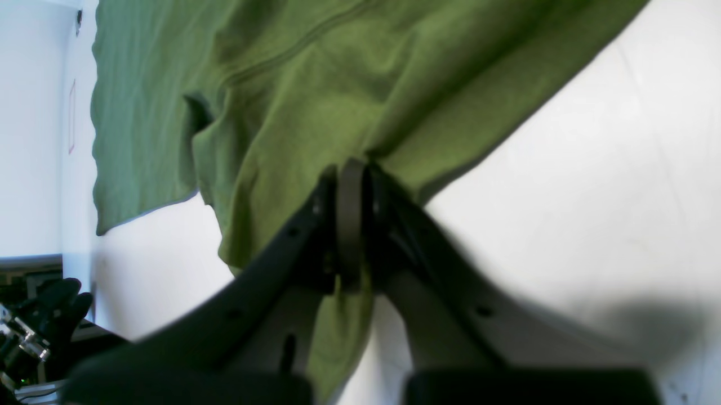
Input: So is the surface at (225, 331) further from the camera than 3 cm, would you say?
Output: yes
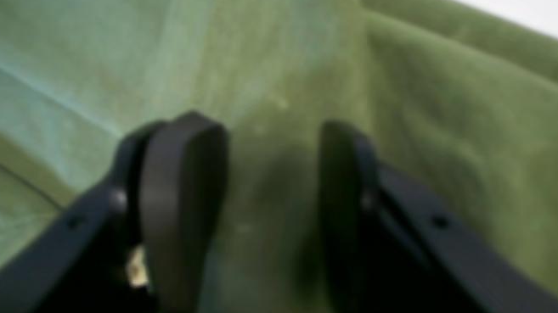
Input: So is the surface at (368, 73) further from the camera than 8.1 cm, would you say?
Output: yes
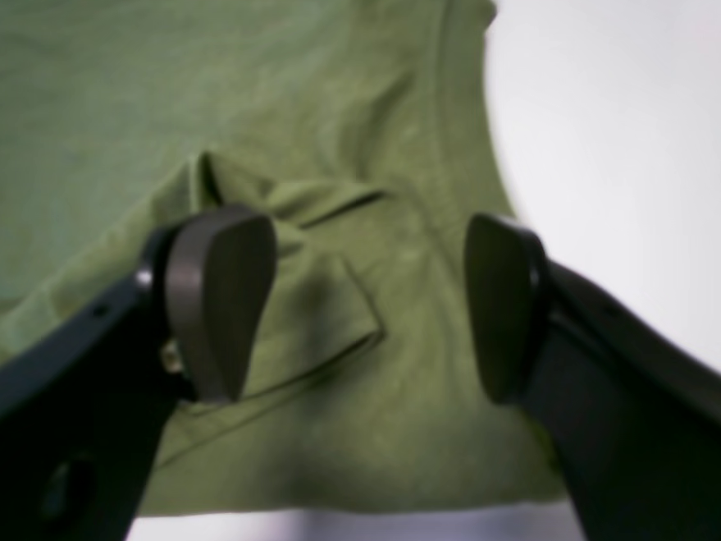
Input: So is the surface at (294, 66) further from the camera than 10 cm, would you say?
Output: yes
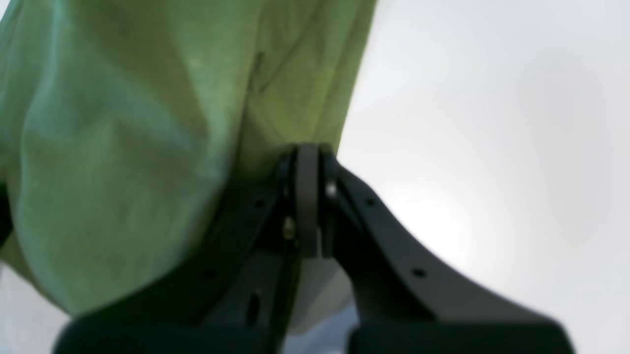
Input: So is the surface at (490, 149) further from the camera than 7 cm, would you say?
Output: yes
